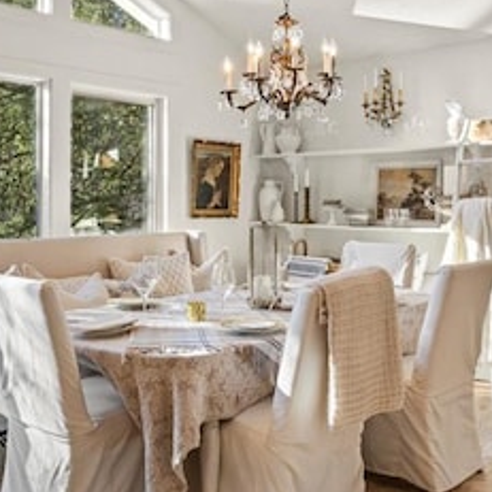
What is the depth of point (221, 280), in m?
4.50
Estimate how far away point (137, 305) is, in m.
3.33
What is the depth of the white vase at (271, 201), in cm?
612.9
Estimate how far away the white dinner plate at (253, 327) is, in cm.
271.1
